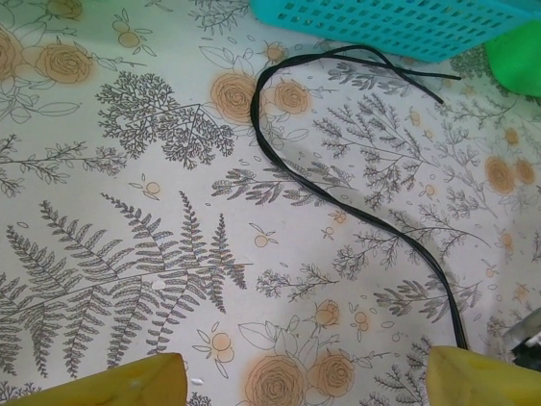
To centre the green basket at column 540, row 60 by extending the frame, which side should I extend, right or left? Right.
If the image were cropped to keep only x < width / 2, would the part of the green basket at column 540, row 60 be cut out? Yes.
